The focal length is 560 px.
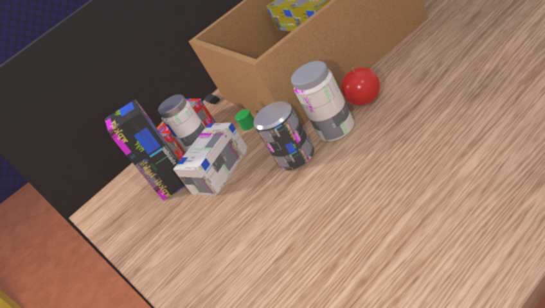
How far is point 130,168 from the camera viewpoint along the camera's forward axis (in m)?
1.306

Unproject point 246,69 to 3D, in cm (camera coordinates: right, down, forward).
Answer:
(-5.0, -16.2, 107.2)

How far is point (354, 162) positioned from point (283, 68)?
0.232 metres

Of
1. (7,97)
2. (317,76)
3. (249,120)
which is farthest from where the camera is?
(7,97)

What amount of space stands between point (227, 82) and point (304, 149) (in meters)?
0.314

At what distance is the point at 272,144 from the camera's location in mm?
986

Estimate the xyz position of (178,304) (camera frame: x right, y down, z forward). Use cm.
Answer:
(-14.9, 24.1, 89.5)

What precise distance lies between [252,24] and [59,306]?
156.5cm

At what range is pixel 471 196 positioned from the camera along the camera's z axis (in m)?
0.793

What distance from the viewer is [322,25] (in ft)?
3.508

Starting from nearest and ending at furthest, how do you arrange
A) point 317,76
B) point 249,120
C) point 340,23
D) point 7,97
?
1. point 317,76
2. point 340,23
3. point 249,120
4. point 7,97

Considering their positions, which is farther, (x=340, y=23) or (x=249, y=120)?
(x=249, y=120)

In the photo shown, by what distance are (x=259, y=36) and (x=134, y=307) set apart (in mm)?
1217

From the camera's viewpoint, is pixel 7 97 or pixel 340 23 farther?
pixel 7 97

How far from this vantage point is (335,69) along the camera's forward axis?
1.118 m

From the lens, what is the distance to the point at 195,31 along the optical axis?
170.5cm

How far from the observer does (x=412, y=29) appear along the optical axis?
1194 mm

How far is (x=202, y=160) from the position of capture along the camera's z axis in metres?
1.045

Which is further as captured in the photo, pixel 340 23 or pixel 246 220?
pixel 340 23

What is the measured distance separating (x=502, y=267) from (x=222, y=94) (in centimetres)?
80.9

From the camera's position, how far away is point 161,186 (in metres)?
1.124

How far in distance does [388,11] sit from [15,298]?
6.937ft

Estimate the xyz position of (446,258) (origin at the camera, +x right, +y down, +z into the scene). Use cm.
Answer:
(22.8, 13.7, 73.3)
